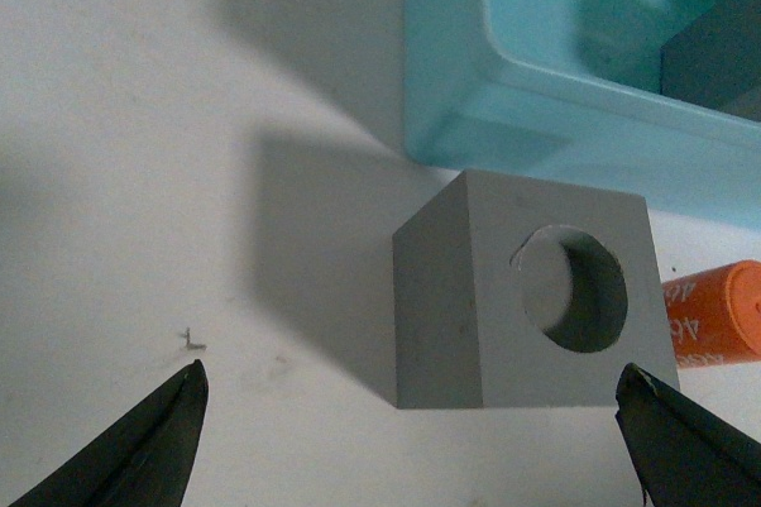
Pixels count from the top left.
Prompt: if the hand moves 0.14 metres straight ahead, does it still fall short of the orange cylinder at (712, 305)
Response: no

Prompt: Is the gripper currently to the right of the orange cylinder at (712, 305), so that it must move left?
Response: no

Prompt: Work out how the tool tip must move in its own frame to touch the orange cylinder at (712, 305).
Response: 0.149 metres to the right / 0.058 metres down / 0.105 metres forward

